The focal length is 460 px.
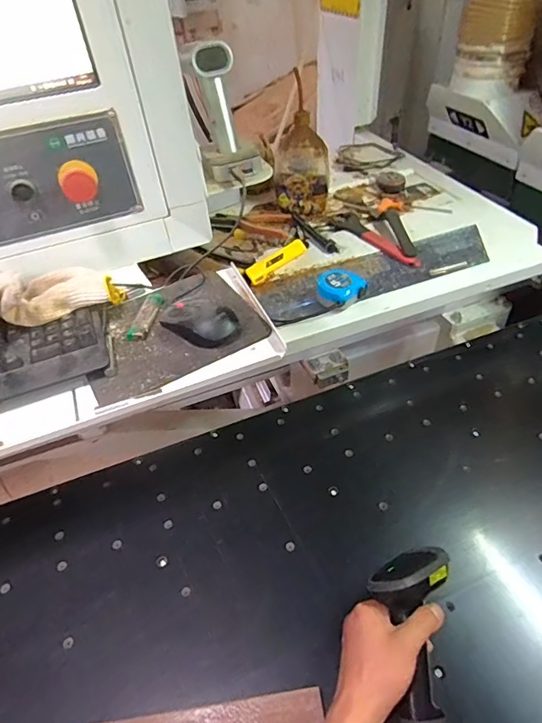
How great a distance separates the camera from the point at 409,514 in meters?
0.644

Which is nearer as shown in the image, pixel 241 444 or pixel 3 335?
pixel 3 335

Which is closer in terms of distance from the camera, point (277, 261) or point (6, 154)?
point (6, 154)

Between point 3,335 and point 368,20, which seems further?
point 368,20

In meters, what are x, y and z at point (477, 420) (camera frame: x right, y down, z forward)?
(0.334, 0.096, 0.749)

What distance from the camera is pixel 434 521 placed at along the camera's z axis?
63.4cm

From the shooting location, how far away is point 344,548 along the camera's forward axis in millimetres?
608

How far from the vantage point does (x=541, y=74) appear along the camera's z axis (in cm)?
108.4

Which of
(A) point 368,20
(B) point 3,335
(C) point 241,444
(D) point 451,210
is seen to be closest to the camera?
(B) point 3,335

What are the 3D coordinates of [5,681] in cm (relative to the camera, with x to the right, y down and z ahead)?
(-29.9, 36.1, 52.1)

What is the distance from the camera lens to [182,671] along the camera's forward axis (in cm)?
52.0

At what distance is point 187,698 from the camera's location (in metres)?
0.502

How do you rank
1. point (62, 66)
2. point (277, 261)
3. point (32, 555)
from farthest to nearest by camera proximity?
1. point (277, 261)
2. point (32, 555)
3. point (62, 66)

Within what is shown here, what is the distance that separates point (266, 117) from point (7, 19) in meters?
1.930

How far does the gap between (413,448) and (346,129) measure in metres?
1.097

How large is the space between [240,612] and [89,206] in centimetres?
54.4

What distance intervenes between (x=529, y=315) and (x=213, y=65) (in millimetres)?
1017

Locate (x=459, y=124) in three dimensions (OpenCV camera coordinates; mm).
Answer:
(490, -616, 1203)

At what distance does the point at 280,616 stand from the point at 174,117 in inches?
24.49

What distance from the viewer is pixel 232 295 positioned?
63.7 cm

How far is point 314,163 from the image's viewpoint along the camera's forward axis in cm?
92.1

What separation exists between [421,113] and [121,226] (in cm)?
142.7

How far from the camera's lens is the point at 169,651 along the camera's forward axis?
0.533 meters
